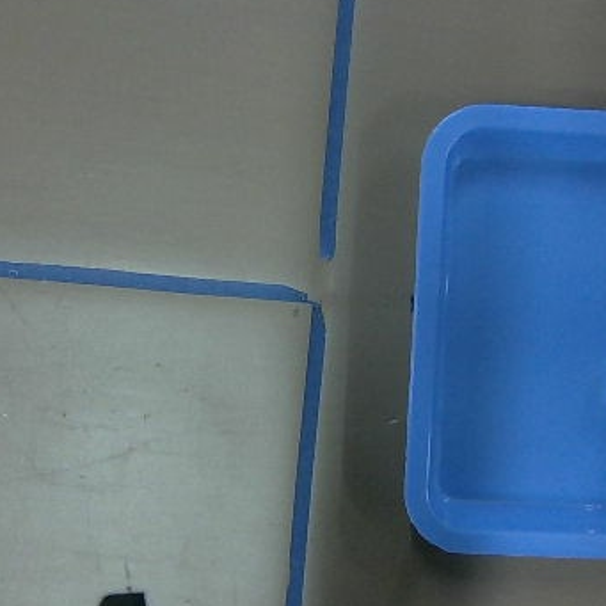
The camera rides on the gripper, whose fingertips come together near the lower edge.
distance from fingertips to the blue tray at [590, 239] = 0.396 meters
